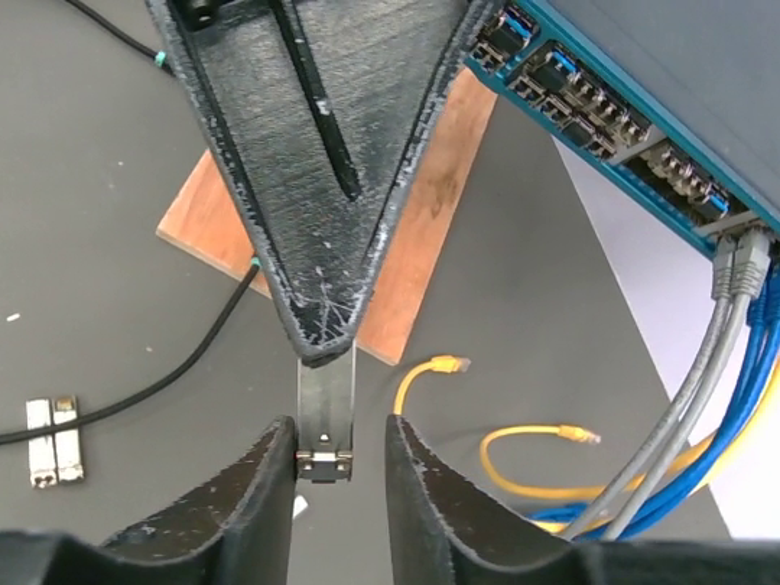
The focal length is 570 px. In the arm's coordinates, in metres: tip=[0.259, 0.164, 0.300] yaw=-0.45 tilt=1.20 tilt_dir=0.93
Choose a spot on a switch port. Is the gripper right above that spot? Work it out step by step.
Switch port: pixel (611, 119)
Where the gripper would land: (340, 428)
Error right in the picture ≈ 0.118 m
Error up in the picture ≈ 0.135 m
Picture right, in the arm's axes = (cos(yaw), sin(yaw)) = (cos(-0.45), sin(-0.45)) = (0.900, -0.435)
Picture up, in the arm's axes = (-sin(yaw), cos(yaw)) = (0.435, 0.900)
Move = error right * picture right + error up * picture up = 0.118 * (0.900, -0.435) + 0.135 * (0.435, 0.900) = (0.165, 0.070) m
New position = tip + move = (0.259, 0.164) + (0.165, 0.070) = (0.424, 0.234) m
Distance to move = sqrt(0.165^2 + 0.070^2) = 0.179 m
Lined up (within 0.02 m)? 0.179 >= 0.02, so no
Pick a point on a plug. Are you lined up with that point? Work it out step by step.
Plug: pixel (324, 412)
Where the gripper would land: (340, 428)
Error right in the picture ≈ -0.011 m
Error up in the picture ≈ 0.001 m
Picture right, in the arm's axes = (cos(yaw), sin(yaw)) = (cos(-0.45), sin(-0.45)) = (0.900, -0.435)
Picture up, in the arm's axes = (-sin(yaw), cos(yaw)) = (0.435, 0.900)
Move = error right * picture right + error up * picture up = -0.011 * (0.900, -0.435) + 0.001 * (0.435, 0.900) = (-0.009, 0.006) m
New position = tip + move = (0.259, 0.164) + (-0.009, 0.006) = (0.250, 0.170) m
Distance to move = sqrt((-0.009)^2 + 0.006^2) = 0.011 m
Lined up (within 0.02 m)? 0.011 < 0.02, so yes
